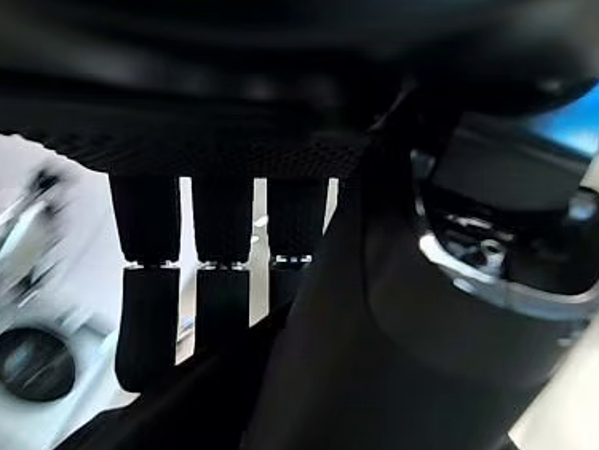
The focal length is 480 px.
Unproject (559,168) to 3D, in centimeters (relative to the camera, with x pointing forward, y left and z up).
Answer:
(6.7, -3.4, 0.7)

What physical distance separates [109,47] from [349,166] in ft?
0.178

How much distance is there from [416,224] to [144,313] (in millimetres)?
103

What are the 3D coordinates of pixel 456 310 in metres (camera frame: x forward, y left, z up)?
(0.065, -0.021, -0.012)

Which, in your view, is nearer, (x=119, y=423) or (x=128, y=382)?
(x=119, y=423)

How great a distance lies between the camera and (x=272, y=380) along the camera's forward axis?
0.082 metres

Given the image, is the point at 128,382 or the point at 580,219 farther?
the point at 128,382

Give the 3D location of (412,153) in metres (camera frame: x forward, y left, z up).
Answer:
(0.068, -0.015, 0.009)

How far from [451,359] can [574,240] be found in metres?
0.025

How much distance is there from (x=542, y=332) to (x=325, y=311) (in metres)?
0.030

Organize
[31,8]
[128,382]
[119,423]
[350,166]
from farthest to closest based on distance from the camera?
[128,382] > [350,166] > [119,423] > [31,8]

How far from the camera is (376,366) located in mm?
70

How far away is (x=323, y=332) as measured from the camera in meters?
0.074

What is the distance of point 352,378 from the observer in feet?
0.236

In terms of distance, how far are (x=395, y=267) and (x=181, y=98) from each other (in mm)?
38

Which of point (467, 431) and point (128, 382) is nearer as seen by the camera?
point (467, 431)

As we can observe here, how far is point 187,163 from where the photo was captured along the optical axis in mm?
104

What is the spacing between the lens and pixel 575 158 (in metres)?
0.067

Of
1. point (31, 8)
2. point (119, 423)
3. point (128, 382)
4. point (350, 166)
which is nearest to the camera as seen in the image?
point (31, 8)

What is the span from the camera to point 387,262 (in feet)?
0.219

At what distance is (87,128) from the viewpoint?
7.5 cm

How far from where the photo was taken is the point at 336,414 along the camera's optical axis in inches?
2.90
